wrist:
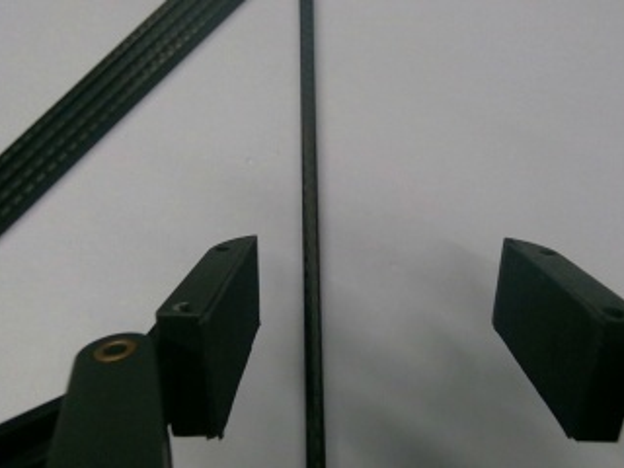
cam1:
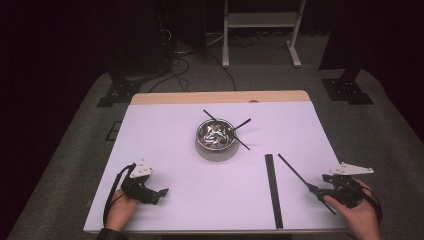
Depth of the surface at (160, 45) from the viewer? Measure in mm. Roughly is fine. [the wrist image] Its depth is about 174 mm.
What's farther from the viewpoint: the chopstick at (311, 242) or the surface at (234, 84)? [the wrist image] It would be the surface at (234, 84).
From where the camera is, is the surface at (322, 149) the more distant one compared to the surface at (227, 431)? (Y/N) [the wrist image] Y
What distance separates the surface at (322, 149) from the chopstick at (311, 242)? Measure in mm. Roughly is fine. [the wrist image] I'd say 36 mm.
